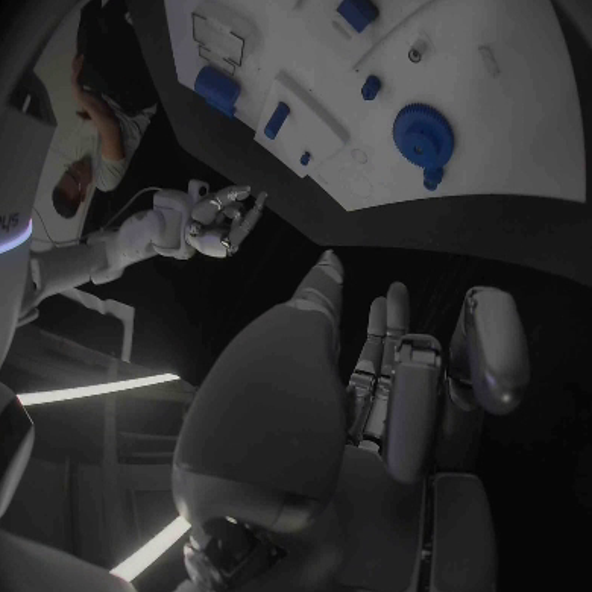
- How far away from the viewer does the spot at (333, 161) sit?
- 29.0 cm
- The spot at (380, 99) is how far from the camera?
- 15.3 cm
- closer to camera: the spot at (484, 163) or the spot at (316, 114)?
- The spot at (484, 163)
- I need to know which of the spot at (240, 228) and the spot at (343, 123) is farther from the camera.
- The spot at (240, 228)
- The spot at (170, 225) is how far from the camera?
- 37.0 cm
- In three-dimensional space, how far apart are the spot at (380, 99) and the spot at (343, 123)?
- 6.2 cm
